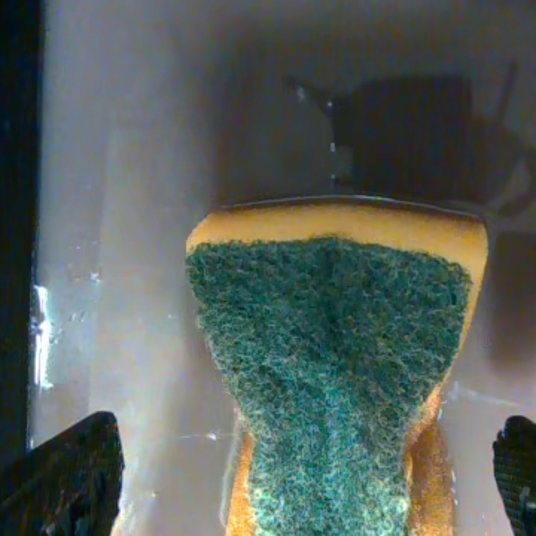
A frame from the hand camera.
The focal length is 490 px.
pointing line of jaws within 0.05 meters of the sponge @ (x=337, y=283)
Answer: yes
